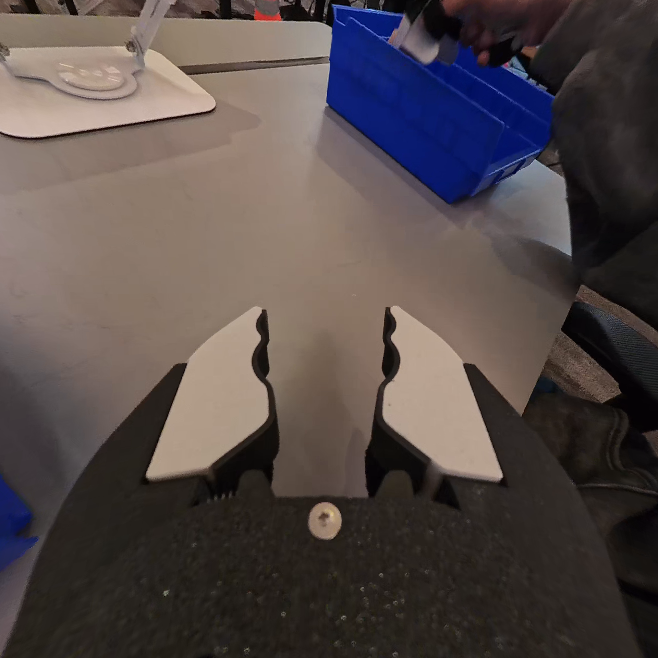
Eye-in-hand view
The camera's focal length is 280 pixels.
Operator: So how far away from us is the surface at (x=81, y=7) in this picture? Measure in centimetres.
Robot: That's 146.6 centimetres.
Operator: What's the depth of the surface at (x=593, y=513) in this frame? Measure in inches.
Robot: Approximately 9.2 inches.
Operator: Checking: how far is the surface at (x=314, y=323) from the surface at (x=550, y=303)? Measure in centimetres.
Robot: It comes to 28.6 centimetres.
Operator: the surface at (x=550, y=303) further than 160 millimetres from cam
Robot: Yes.
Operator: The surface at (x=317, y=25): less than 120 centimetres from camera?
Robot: Yes.
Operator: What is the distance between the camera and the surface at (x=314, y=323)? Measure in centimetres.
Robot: Somewhere near 23.2 centimetres.
